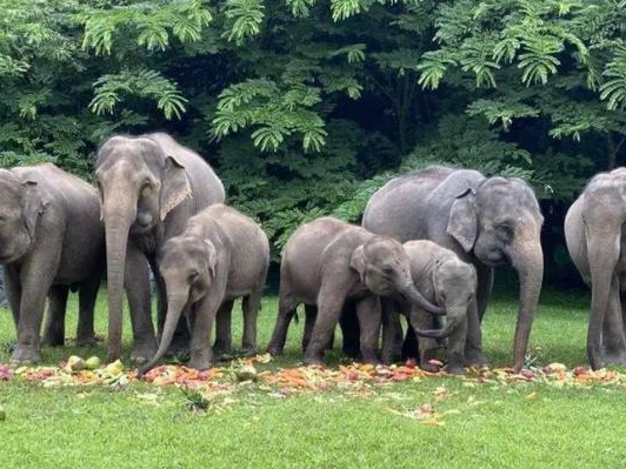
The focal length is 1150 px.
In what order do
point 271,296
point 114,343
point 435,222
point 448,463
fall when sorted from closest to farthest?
point 448,463, point 114,343, point 435,222, point 271,296

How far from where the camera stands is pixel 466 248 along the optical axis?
415 inches

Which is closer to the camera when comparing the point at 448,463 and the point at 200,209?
the point at 448,463

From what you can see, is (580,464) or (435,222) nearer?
(580,464)

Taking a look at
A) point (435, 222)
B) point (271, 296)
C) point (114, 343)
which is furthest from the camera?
point (271, 296)

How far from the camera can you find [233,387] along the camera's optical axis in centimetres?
835

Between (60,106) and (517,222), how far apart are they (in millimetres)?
11951

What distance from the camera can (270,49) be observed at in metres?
19.7

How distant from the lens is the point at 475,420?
7382 millimetres

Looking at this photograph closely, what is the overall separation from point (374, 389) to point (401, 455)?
2.17m

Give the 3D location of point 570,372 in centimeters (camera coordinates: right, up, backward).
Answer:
(221, -119, -987)

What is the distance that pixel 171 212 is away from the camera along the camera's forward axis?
34.5ft

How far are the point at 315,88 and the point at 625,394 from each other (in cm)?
1059

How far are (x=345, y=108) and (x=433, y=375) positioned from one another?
1259 cm

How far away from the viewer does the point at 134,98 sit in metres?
19.8

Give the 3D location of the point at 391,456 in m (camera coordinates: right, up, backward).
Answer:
(0.44, -1.24, -6.39)

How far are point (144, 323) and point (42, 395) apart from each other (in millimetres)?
2271

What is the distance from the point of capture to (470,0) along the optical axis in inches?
727

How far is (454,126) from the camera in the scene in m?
18.8

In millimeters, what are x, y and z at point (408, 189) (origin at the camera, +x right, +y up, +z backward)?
(1012, 472, -12116)

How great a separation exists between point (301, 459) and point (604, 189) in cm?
538

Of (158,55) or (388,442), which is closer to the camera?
(388,442)

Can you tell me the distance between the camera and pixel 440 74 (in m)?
17.2
